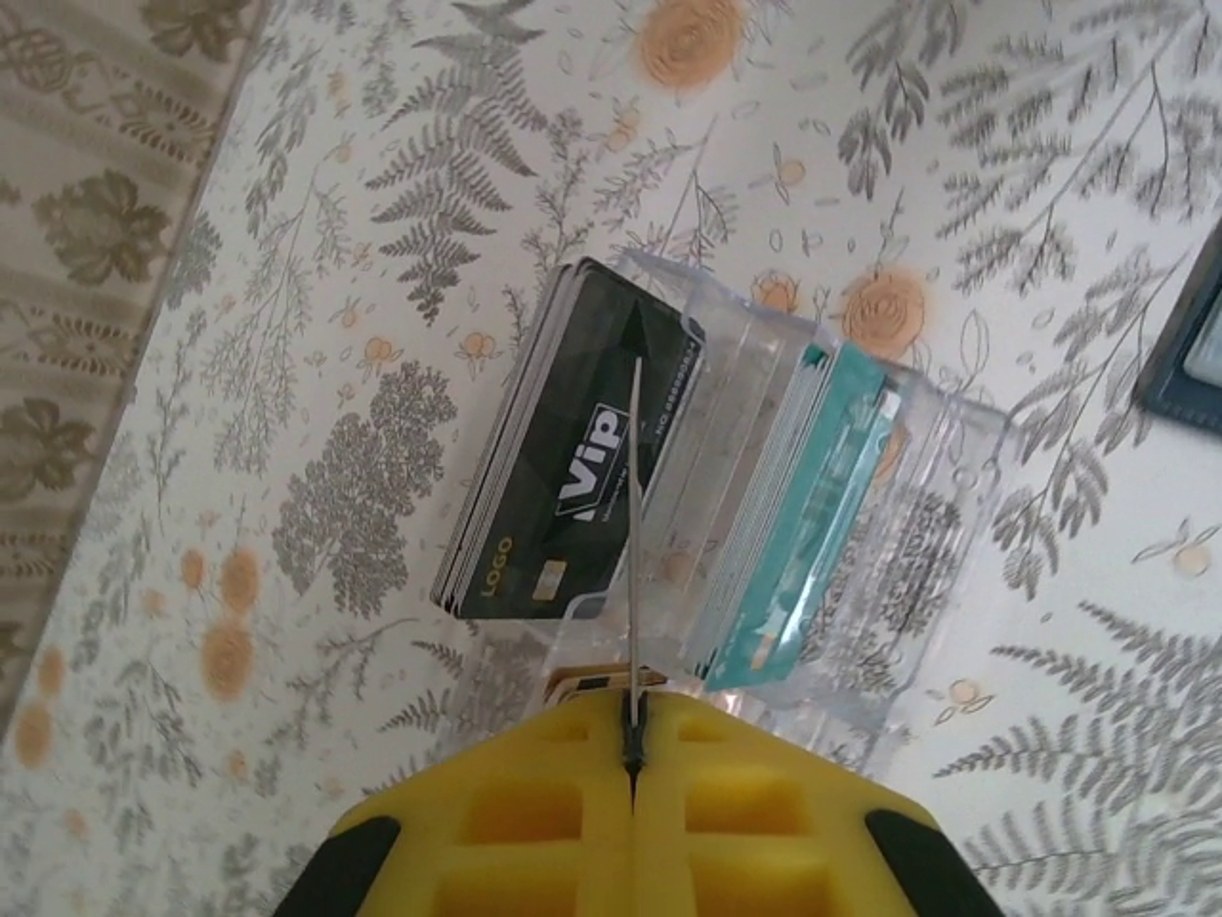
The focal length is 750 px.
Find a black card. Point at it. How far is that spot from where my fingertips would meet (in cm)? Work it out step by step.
Where the fingertips would meet: at (631, 732), depth ≈ 9.4 cm
Black card: at (558, 535), depth ≈ 18.6 cm
Forward = object depth − fingertip depth = 18.6 − 9.4 = 9.2 cm
Right of the fingertips ≈ -1.7 cm
Down from the fingertips ≈ -1.5 cm
Distance = √(forward² + right² + down²) = √(9.2² + (-1.7)² + (-1.5)²) = 9.5 cm
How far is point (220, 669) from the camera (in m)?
0.382
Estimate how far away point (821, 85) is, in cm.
27.1
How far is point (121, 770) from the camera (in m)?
0.410
